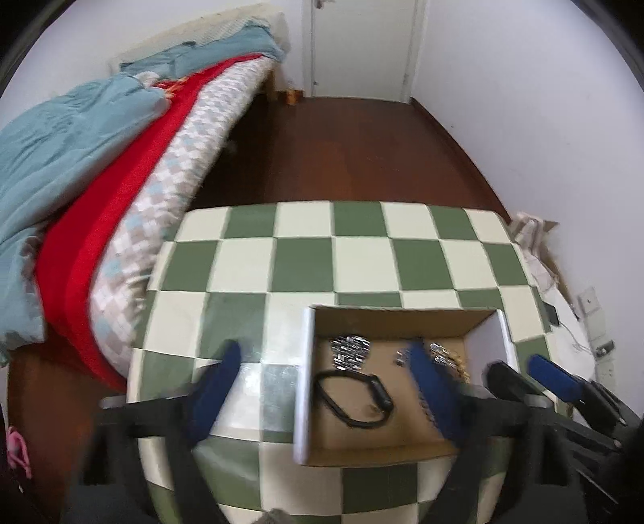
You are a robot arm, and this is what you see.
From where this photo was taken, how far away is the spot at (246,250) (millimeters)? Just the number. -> 299
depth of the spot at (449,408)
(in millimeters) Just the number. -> 78
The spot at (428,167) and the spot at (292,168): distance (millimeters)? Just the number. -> 722
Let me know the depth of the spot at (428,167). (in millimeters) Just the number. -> 1170
